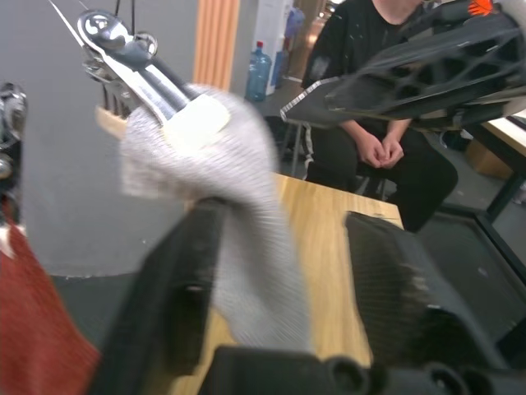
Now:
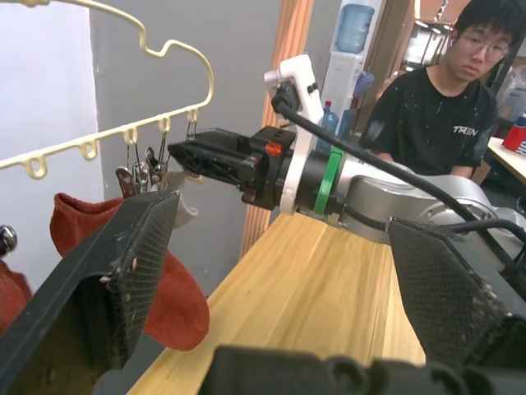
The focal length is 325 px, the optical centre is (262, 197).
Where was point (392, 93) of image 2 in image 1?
[336, 23]
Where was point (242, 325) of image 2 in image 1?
hidden
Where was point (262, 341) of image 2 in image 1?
hidden
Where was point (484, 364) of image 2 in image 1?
on the gripper
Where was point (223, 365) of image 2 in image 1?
on the gripper
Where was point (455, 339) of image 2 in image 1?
on the gripper
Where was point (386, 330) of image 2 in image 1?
hidden
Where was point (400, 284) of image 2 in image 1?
on the gripper
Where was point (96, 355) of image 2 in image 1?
on the gripper
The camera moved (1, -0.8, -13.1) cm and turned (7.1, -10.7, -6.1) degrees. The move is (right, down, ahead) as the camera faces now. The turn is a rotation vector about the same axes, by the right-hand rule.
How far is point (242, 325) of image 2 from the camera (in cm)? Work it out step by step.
In image 1: hidden, so can't triangulate
Estimated depth ≈ 42.7 cm
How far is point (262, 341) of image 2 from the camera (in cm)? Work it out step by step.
In image 1: hidden, so can't triangulate
Estimated depth ≈ 40.6 cm
